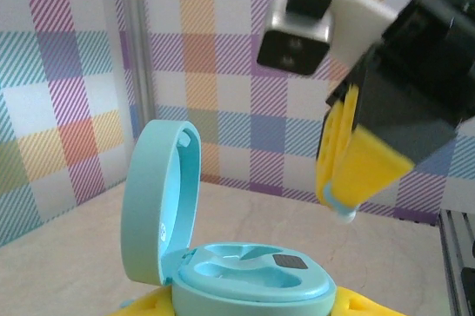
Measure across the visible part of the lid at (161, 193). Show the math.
Real size ≈ 3.6 cm
Edges: (150, 283), (170, 121)
Size in pixels = √((170 − 150)² + (283 − 121)²) = 163 px
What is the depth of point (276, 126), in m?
0.799
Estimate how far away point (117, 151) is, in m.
0.852
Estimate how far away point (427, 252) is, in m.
0.582
